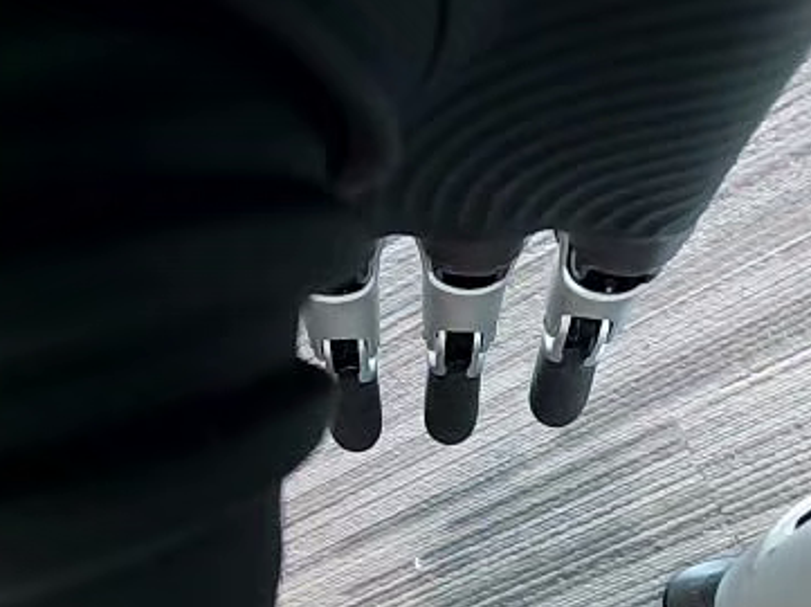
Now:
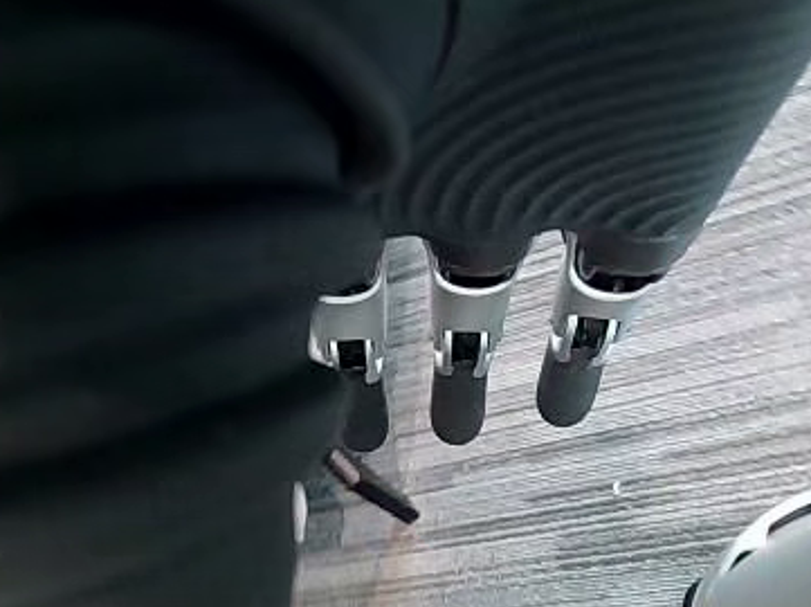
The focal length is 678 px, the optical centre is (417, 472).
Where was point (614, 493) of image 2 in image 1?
[415, 562]
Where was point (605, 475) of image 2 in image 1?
[404, 547]
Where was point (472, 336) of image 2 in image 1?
on the gripper
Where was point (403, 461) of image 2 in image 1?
hidden
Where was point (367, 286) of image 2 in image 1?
on the gripper
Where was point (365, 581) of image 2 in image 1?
out of view
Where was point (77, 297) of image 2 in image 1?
on the gripper
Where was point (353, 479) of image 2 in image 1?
out of view
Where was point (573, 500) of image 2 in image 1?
[383, 577]
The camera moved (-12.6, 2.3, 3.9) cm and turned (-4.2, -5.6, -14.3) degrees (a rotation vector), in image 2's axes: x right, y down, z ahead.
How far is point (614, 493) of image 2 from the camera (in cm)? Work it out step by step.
In image 1: (415, 562)
Lens distortion: small
Corrected for the turn = (415, 562) rotated by (4.2, 5.6, 14.3) degrees = (465, 517)
Parallax in x = 465 - 614 = -149 px
Pixels from centre = 465 - 417 = 48 px
Depth = (focal length × move right - pixels from centre × move ahead) / parallax = (678 × (-12.6) - 48 × 3.9) / (-149) = (-8542.8 - 187.2) / (-149) = -8730 / (-149) = 58.6 cm
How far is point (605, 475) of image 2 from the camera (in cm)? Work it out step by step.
In image 1: (404, 547)
Lens distortion: small
Corrected for the turn = (404, 547) rotated by (4.2, 5.6, 14.3) degrees = (458, 500)
Parallax in x = 458 - 605 = -147 px
Pixels from centre = 458 - 417 = 41 px
Depth = (focal length × move right - pixels from centre × move ahead) / parallax = (678 × (-12.6) - 41 × 3.9) / (-147) = (-8542.8 - 159.9) / (-147) = -8702.7 / (-147) = 59.2 cm
